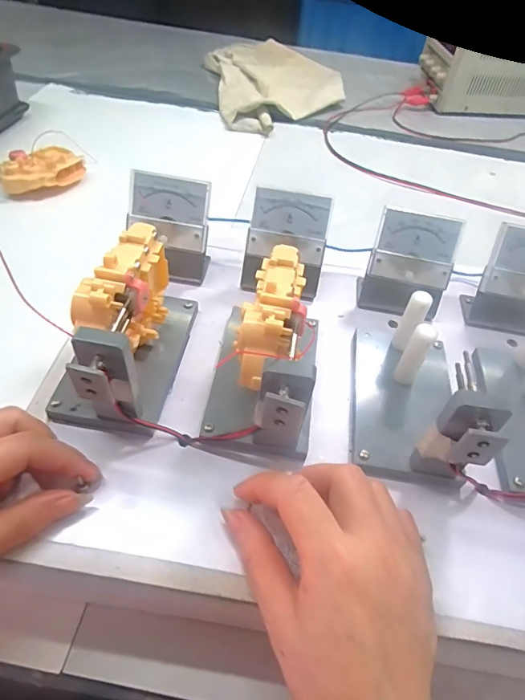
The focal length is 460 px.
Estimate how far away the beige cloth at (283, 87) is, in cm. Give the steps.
Edge pixels: (218, 87), (343, 87)
Actual size: about 23.8 cm
Apparent size = 343 - 218 = 125 px
Distance from the camera = focal length * actual size / apparent size = 460 * 23.8 / 125 = 87.6 cm
